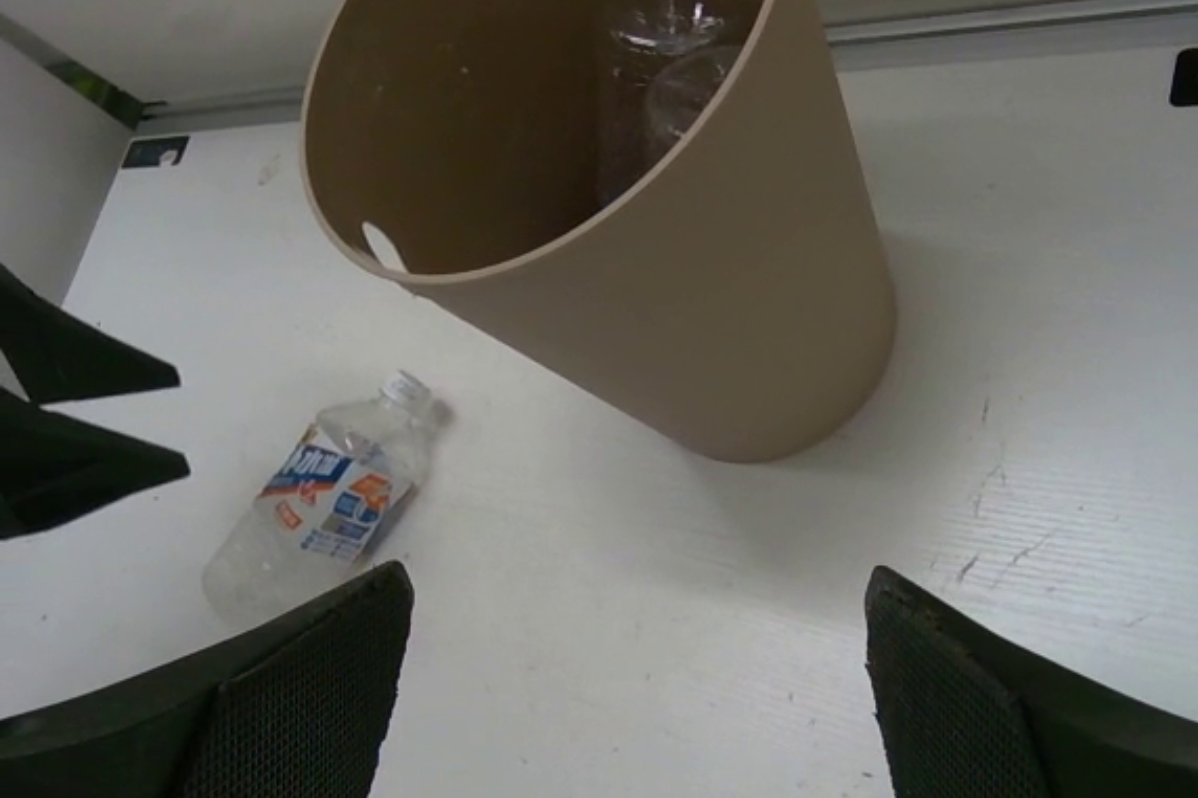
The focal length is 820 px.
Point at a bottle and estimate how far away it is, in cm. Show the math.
Pixel: (338, 495)
Endpoints: (281, 469), (377, 541)
Span in pixels = √((377 − 281)² + (541 − 469)²) = 120 px
Actual span ≈ 7.6 cm
Depth = focal length × actual span / span in pixels = 820 × 7.6 / 120 = 51.9 cm
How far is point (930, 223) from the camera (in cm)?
45.5
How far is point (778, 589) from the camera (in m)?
0.436
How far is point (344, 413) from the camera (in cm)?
52.7
